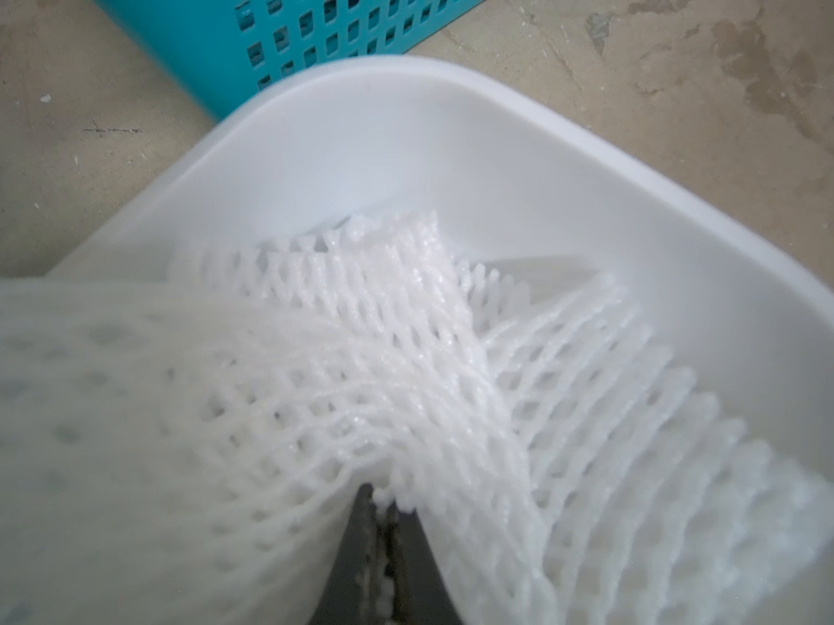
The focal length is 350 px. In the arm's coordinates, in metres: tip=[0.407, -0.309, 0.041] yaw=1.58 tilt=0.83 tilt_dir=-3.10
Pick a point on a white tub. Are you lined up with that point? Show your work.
White tub: pixel (479, 108)
Going straight down, the gripper lands at: (385, 494)
Gap right in the picture: about 0.027 m
Gap up in the picture: about 0.090 m
Picture right, in the arm's axes = (cos(yaw), sin(yaw)) = (cos(1.58), sin(1.58)) = (-0.009, 1.000)
Picture up, in the arm's axes = (-sin(yaw), cos(yaw)) = (-1.000, -0.009)
Move = gap right * picture right + gap up * picture up = 0.027 * (-0.009, 1.000) + 0.090 * (-1.000, -0.009) = (-0.090, 0.026) m
New position = tip + move = (0.407, -0.309) + (-0.090, 0.026) = (0.317, -0.283) m
Length of the move = sqrt((-0.090)^2 + 0.026^2) = 0.094 m
Lined up (within 0.02 m)? 0.094 >= 0.02, so no
